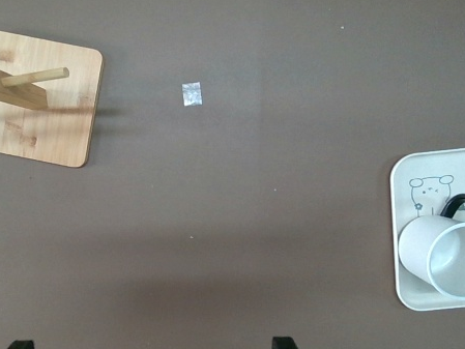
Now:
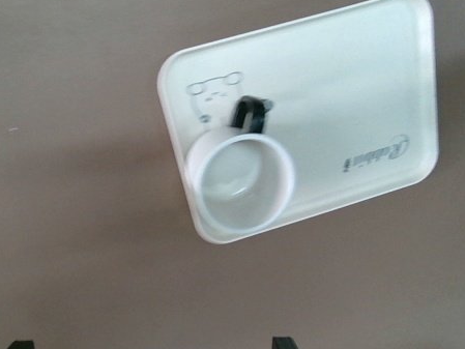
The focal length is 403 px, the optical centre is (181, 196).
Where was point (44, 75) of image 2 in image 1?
[307, 156]
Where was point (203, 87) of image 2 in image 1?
[422, 182]
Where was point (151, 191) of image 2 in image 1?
[365, 255]
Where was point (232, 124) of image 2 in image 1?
[441, 214]
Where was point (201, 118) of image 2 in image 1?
[416, 205]
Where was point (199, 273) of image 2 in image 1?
[389, 333]
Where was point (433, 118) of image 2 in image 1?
out of view
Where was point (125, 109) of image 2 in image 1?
[359, 189]
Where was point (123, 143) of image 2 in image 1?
[352, 214]
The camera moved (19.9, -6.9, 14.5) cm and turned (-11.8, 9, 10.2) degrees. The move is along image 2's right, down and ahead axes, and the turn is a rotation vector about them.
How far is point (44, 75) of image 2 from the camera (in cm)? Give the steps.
Same point in image 1: (307, 156)
Lens distortion: small
With the camera's turn undone = (307, 156) rotated by (11.8, -9, -10.2) degrees = (228, 56)
Disparity in x = 228 - 44 = 184 px
Pixels from centre = 228 - 181 = 47 px
Depth = (focal length * move right - pixels from centre * move ahead) / disparity = (403 * 19.9 - 47 * 14.5) / 184 = (8019.7 - 681.5) / 184 = 7338.2 / 184 = 39.9 cm
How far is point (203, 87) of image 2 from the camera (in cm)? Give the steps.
Same point in image 1: (422, 182)
Lens distortion: small
With the camera's turn undone = (422, 182) rotated by (11.8, -9, -10.2) degrees = (337, 66)
Disparity in x = 337 - 203 = 134 px
Pixels from centre = 337 - 181 = 156 px
Depth = (focal length * move right - pixels from centre * move ahead) / disparity = (403 * 19.9 - 156 * 14.5) / 134 = (8019.7 - 2262) / 134 = 5757.7 / 134 = 43.0 cm
